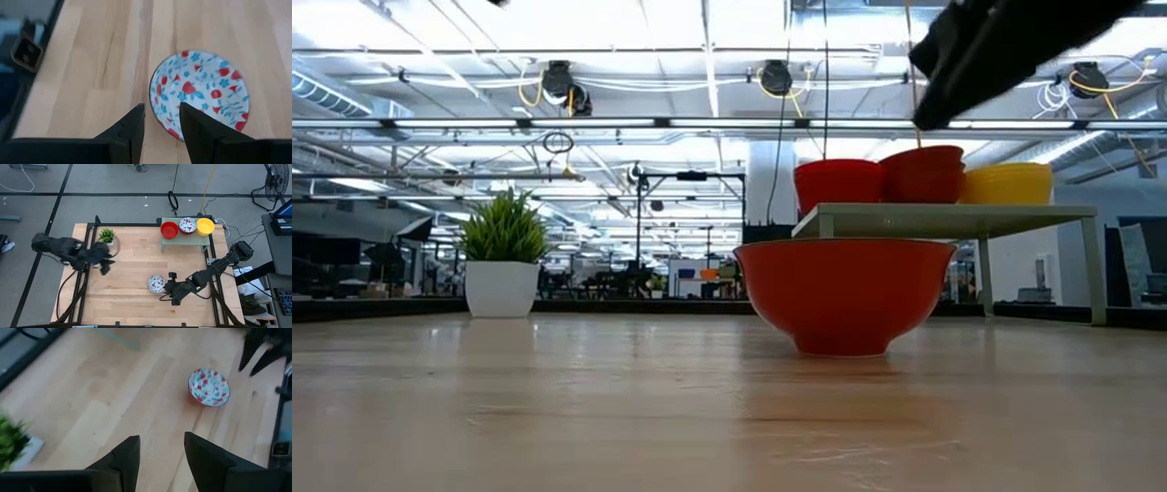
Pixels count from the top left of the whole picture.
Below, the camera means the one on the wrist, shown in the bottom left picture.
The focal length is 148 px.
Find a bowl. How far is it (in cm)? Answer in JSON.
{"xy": [209, 387], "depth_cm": 43.6}
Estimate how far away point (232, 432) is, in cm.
42.4
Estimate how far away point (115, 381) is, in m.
0.43
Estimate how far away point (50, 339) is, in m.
0.43
